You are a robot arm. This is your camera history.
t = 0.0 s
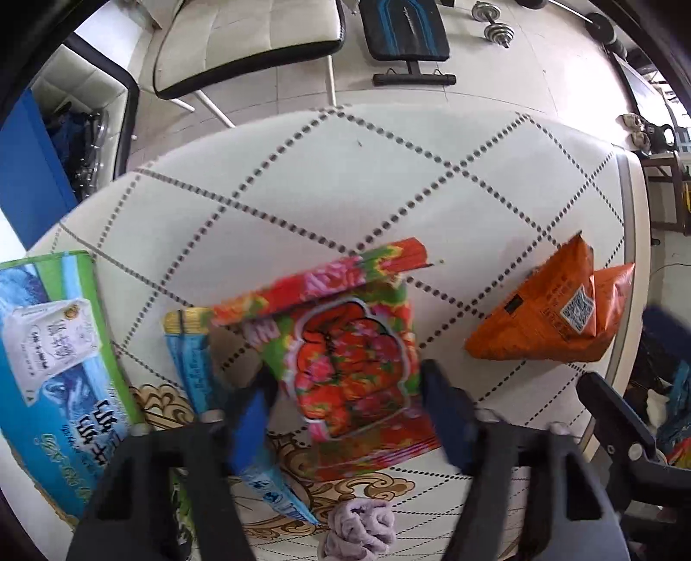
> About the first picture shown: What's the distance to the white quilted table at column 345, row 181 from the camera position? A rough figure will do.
105 mm
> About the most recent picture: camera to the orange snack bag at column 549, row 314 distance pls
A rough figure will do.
85 mm
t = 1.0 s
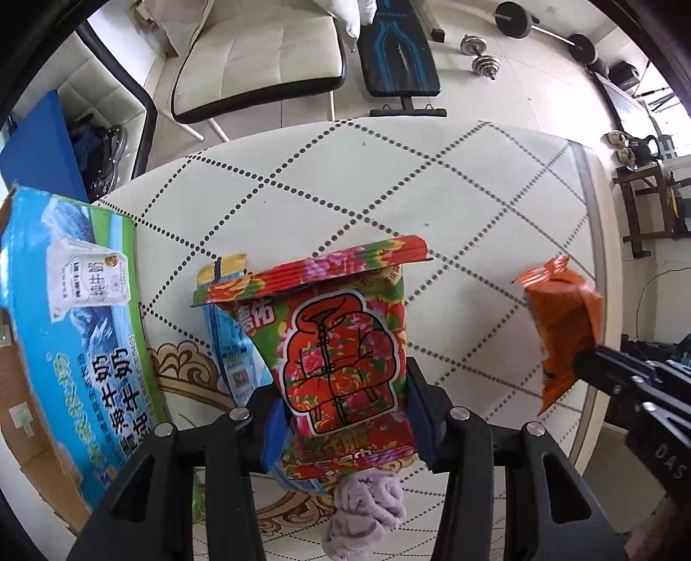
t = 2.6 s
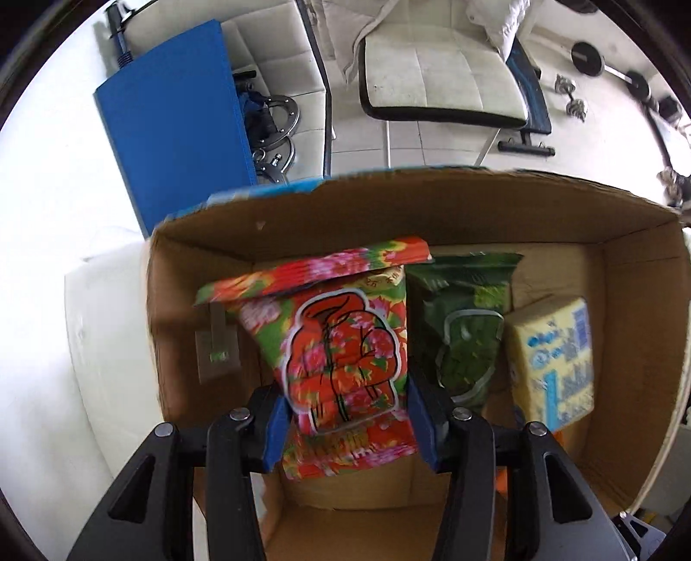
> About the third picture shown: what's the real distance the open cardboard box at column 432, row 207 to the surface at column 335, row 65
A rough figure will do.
1035 mm
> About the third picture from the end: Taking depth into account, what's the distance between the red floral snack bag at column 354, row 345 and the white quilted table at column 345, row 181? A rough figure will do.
67 mm
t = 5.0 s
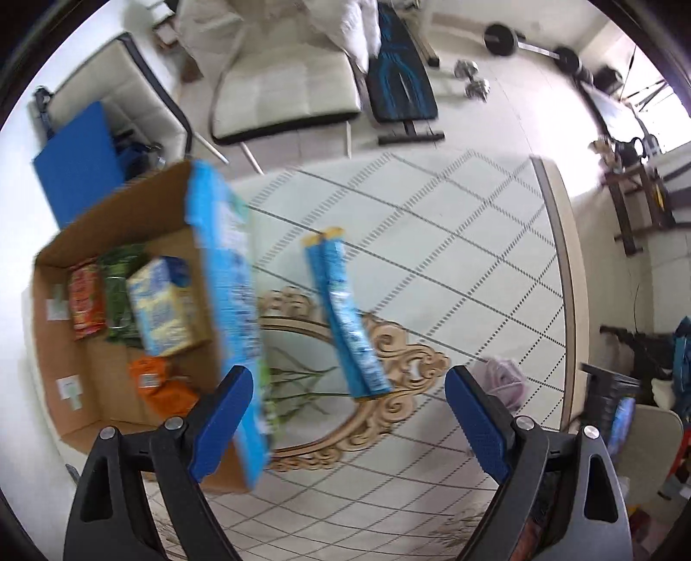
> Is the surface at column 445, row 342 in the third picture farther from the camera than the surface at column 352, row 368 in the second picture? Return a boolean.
true
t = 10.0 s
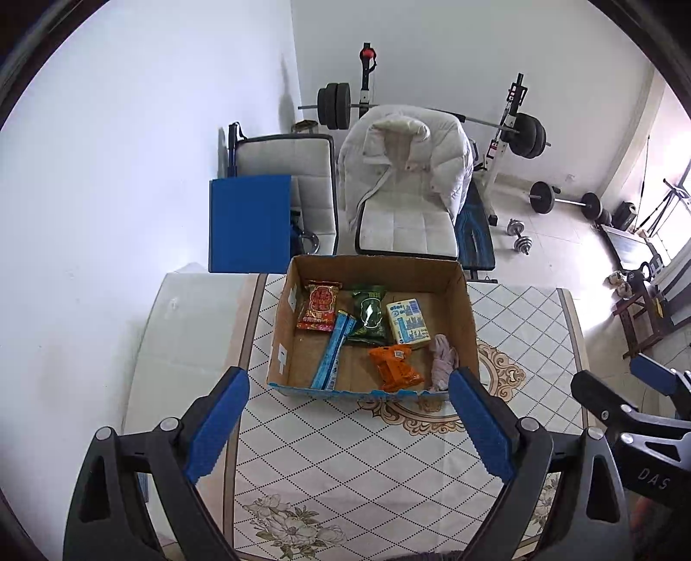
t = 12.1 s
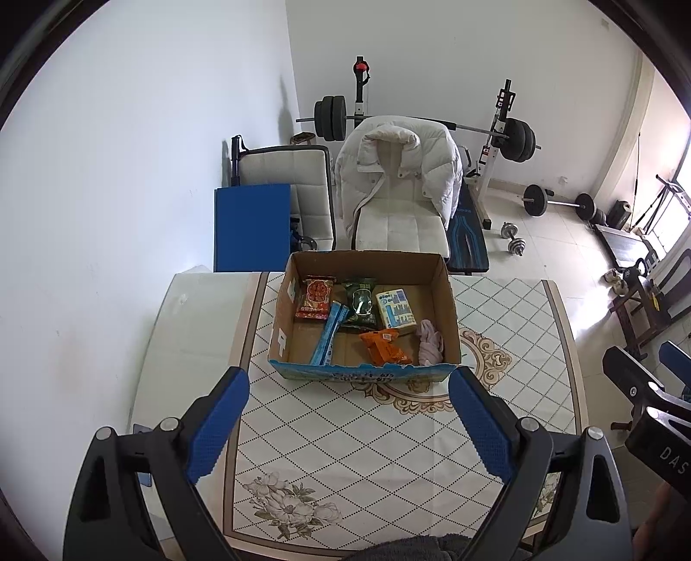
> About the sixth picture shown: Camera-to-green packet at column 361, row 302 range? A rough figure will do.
555 mm
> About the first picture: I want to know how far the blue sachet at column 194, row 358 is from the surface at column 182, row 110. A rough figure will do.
1121 mm
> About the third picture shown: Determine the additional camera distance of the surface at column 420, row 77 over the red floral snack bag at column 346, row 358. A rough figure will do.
363 mm
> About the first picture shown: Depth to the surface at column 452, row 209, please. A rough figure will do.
108 mm
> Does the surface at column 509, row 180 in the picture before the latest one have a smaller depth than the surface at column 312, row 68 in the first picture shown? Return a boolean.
false
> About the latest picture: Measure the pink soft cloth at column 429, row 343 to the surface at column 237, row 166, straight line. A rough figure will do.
928 mm
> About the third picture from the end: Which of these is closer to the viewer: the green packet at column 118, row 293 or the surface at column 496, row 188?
the green packet at column 118, row 293
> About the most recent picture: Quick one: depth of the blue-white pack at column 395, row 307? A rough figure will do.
534 mm
